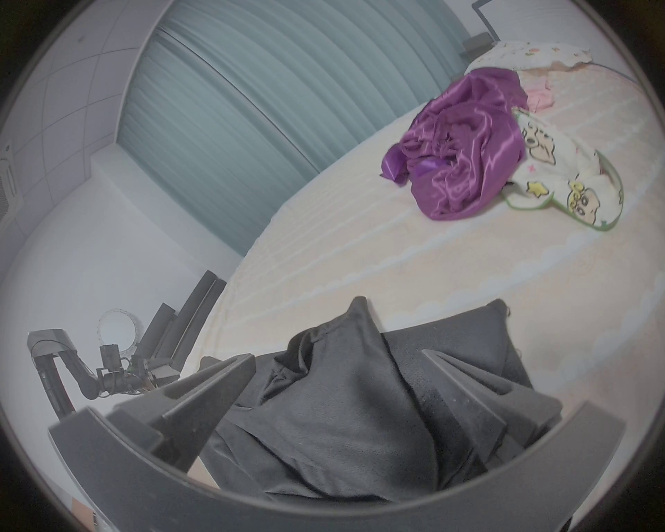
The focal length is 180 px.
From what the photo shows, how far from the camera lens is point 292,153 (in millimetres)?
1380

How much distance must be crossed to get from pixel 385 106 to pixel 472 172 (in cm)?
144.1

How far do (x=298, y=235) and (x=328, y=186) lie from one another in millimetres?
303

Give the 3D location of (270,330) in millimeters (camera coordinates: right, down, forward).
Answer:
(-102, 107, 280)

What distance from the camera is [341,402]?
0.12 m

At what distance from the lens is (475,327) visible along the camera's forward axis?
3.78 inches

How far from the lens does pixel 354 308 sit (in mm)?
177

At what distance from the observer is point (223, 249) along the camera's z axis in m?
2.16

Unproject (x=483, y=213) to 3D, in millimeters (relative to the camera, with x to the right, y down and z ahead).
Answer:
(156, -54, 147)

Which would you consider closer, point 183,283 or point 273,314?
point 273,314

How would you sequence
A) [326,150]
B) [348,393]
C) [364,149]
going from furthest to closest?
[326,150]
[364,149]
[348,393]

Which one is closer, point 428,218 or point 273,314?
point 428,218

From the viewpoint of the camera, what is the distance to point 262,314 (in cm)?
34.0

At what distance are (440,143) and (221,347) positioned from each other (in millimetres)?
602

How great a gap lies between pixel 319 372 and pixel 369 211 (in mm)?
268

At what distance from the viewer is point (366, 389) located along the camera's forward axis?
114mm

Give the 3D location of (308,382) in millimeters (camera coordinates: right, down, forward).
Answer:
(-23, 112, 152)

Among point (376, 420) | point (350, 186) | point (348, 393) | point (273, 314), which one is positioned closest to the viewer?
point (376, 420)

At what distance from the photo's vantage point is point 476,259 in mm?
129

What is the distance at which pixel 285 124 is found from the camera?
120.4cm

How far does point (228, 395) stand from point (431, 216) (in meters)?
0.24

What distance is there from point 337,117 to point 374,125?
0.29 meters
